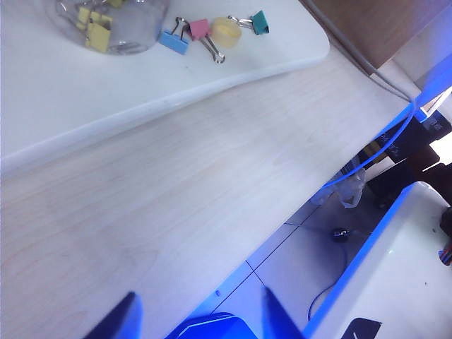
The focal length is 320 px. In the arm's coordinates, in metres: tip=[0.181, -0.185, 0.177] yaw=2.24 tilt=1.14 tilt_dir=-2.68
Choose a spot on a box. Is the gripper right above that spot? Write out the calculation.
Box: at (131, 32)
Spot straight below the gripper: below the picture
Gap right in the picture: about -0.049 m
Gap up in the picture: about 0.245 m
Picture right, in the arm's axes = (cos(yaw), sin(yaw)) = (cos(2.24), sin(2.24)) = (-0.620, 0.784)
Picture up, in the arm's axes = (-sin(yaw), cos(yaw)) = (-0.784, -0.620)
Move = gap right * picture right + gap up * picture up = -0.049 * (-0.620, 0.784) + 0.245 * (-0.784, -0.620) = (-0.162, -0.190) m
New position = tip + move = (0.181, -0.185) + (-0.162, -0.190) = (0.019, -0.375) m
Length of the move = sqrt((-0.162)^2 + (-0.190)^2) = 0.250 m
Lined up (within 0.02 m)? 0.250 >= 0.02, so no
